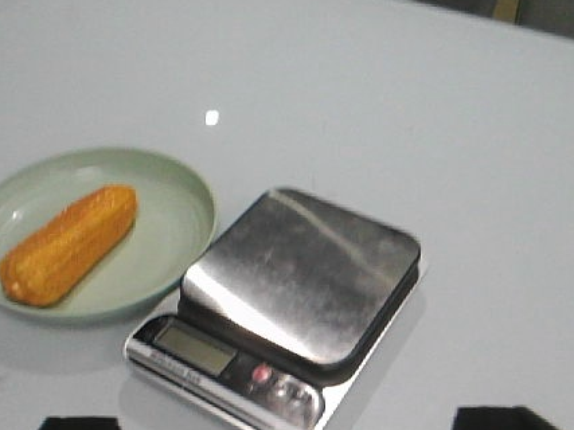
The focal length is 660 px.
1. Please work out how wide the corn is.
A. 23 mm B. 46 mm C. 93 mm
B. 46 mm
